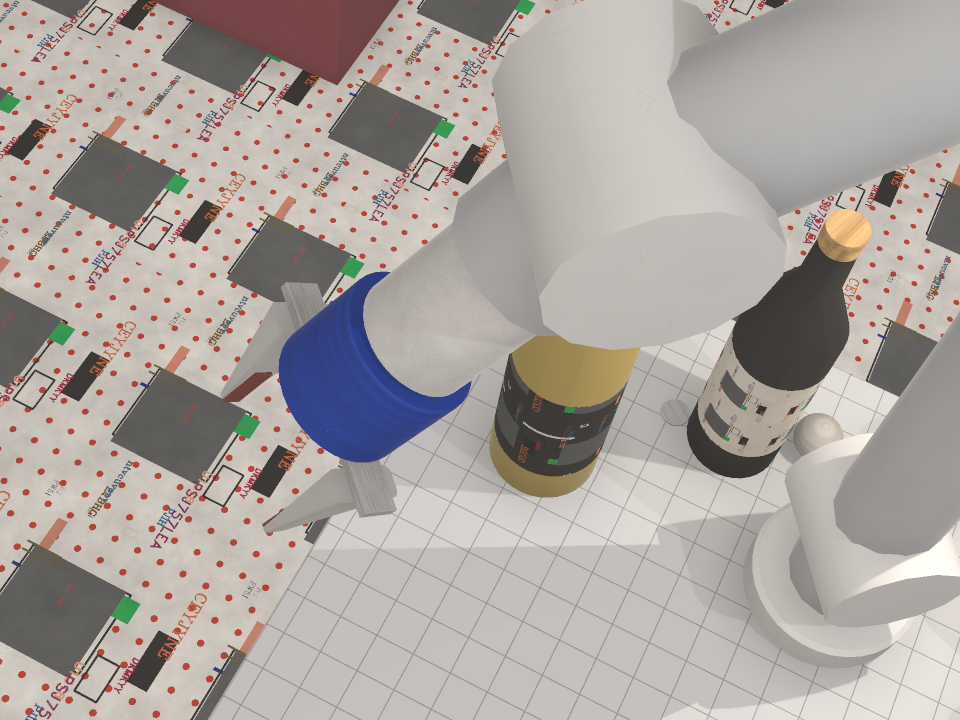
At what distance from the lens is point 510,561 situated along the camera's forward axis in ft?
3.68

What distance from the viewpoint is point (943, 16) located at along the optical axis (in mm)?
517

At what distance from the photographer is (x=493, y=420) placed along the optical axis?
3.871 feet

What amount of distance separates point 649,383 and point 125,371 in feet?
3.72

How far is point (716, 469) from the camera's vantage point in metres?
1.17

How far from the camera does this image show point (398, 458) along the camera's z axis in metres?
1.16

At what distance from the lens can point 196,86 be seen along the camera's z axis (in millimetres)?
2402

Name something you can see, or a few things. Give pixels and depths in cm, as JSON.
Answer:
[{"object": "coin", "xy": [675, 412], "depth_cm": 119.8}, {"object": "ball", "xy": [816, 432], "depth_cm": 116.0}]

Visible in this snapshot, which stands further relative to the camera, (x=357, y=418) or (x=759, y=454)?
(x=759, y=454)

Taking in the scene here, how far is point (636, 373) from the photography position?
1.22 m

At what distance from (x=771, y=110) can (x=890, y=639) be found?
0.65 m

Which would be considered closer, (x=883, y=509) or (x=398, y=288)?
(x=398, y=288)

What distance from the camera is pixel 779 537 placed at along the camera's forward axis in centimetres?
111.5

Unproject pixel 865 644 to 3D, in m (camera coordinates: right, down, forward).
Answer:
(0.286, 0.211, 1.079)

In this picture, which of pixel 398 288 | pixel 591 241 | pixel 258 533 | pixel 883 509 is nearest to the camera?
pixel 591 241

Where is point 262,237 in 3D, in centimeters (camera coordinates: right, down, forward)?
(-34.0, -19.1, 226.9)

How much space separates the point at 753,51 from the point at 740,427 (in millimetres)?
592

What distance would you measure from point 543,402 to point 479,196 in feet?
1.39
